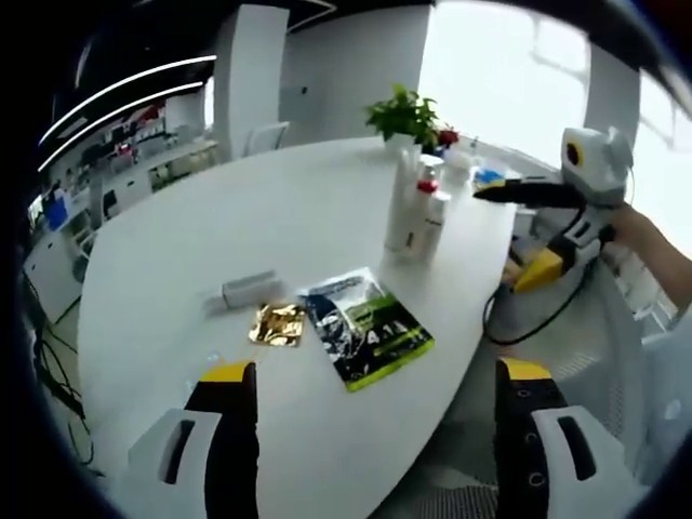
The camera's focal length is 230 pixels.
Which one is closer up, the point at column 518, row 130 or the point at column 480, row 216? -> the point at column 480, row 216
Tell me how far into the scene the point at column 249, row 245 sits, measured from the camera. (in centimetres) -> 37.4 cm
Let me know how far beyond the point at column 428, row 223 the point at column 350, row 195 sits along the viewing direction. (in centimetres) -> 25.3 cm
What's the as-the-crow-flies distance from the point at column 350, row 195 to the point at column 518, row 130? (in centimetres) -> 217.1 cm
